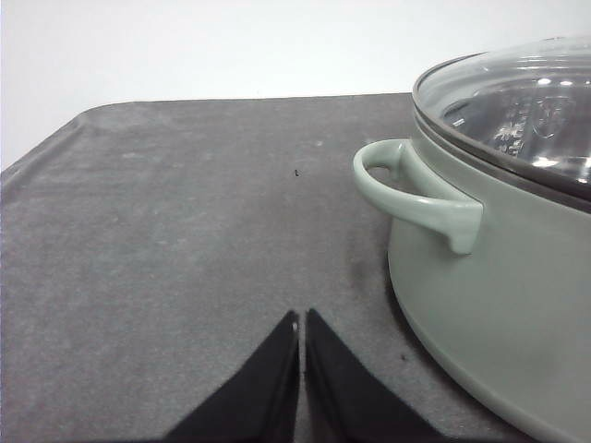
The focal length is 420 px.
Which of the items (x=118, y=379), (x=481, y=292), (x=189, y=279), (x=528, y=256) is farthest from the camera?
(x=189, y=279)

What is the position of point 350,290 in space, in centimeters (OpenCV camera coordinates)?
(3.2, 5.2, 31.3)

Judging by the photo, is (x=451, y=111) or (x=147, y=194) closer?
(x=451, y=111)

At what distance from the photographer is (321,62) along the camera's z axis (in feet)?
2.282

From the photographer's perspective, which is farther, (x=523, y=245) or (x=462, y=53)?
(x=462, y=53)

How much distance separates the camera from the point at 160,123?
642 millimetres

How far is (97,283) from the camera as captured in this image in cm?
32.7

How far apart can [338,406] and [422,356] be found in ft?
0.658

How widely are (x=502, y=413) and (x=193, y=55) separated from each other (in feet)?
2.171

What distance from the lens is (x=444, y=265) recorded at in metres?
0.199

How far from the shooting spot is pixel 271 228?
38.6 centimetres

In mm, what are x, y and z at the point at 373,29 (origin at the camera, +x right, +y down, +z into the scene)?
(105, -305, 670)

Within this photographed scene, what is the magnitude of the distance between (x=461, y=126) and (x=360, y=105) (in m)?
0.427

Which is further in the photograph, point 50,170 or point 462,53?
point 462,53

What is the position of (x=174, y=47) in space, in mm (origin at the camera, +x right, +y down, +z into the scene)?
(-214, -278, 676)

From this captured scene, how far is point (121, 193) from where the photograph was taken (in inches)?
17.76

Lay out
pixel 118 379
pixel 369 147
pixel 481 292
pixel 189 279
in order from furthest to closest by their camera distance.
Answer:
pixel 189 279
pixel 118 379
pixel 369 147
pixel 481 292

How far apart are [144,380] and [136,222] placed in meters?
0.187

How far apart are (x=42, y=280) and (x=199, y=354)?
16.1 centimetres

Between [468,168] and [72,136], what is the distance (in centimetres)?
60.2

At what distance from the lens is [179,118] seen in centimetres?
65.7

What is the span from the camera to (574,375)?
162 millimetres

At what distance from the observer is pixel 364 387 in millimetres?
84
